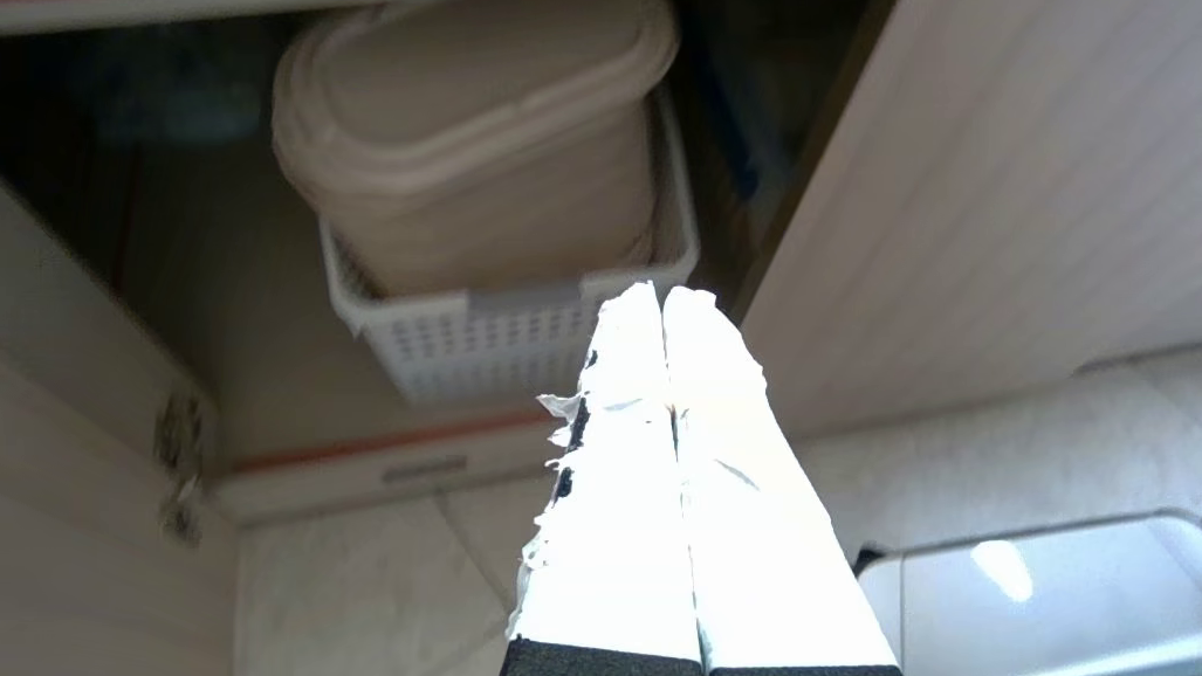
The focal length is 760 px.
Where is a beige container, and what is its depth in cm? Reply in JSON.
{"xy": [462, 149], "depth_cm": 43.3}
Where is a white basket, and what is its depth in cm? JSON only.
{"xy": [468, 344], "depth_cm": 59.7}
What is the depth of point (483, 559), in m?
0.727
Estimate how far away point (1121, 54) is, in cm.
31.7
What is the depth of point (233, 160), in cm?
82.9
